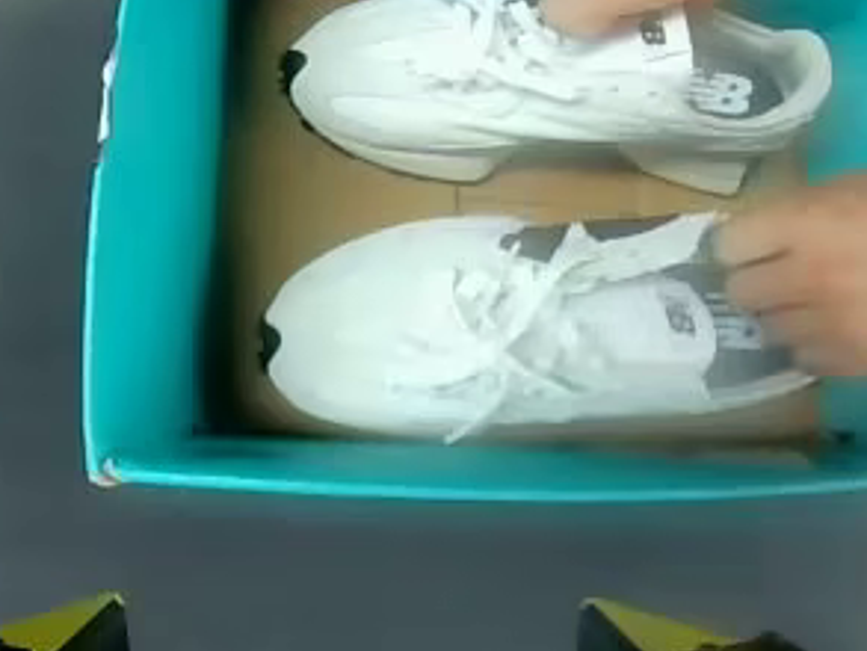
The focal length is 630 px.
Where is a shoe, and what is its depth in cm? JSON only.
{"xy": [436, 329], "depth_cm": 26.0}
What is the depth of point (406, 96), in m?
0.275
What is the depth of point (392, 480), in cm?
20.1
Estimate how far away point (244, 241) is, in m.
0.338
